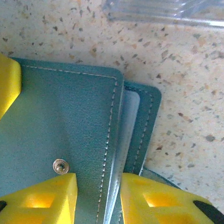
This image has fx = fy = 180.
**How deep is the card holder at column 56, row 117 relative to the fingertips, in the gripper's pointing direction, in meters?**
0.010 m.

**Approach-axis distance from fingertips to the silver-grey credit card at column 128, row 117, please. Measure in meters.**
0.005 m.

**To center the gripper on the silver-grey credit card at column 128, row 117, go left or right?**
Right.

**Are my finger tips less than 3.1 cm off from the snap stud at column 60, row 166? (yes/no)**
Yes.

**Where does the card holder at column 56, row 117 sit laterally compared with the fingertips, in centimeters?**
Left: 2.0 cm.

